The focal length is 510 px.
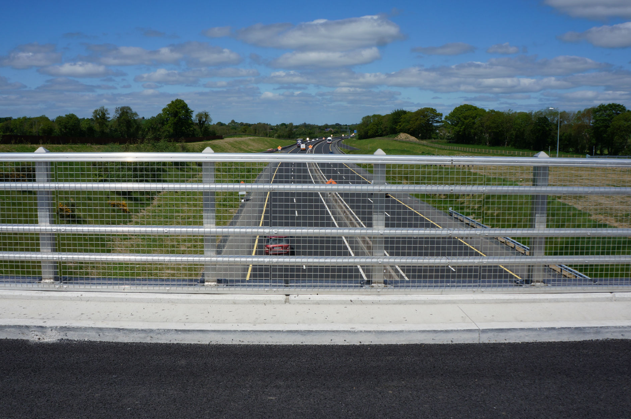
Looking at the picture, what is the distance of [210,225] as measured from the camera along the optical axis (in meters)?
5.45

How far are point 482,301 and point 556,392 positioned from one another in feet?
5.99

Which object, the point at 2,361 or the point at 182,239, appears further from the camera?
the point at 182,239

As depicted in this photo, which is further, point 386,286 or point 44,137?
point 44,137

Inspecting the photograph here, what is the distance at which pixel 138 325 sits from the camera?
4.68m

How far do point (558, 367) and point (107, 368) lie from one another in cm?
366

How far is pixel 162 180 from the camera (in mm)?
5477

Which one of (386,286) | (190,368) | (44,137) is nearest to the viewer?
(190,368)

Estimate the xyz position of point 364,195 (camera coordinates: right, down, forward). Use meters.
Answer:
(0.53, -0.15, 5.62)

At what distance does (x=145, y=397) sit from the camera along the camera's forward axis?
11.8ft

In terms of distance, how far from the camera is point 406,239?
5761mm

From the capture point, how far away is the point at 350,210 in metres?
5.60

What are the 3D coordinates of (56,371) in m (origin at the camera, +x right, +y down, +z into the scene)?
(-2.06, 1.29, 3.97)

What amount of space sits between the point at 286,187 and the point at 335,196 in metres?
0.70

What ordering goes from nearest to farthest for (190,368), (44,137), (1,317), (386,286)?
1. (190,368)
2. (1,317)
3. (386,286)
4. (44,137)

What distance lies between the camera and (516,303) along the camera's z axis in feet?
18.4

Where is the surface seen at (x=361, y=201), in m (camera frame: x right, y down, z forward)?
(0.50, -0.08, 5.56)

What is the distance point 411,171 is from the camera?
5550 mm

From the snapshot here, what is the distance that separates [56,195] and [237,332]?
2662mm

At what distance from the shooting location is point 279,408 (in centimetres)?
348

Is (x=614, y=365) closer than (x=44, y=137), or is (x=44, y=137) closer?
(x=614, y=365)

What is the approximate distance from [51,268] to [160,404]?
303cm

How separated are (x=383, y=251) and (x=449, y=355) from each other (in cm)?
152
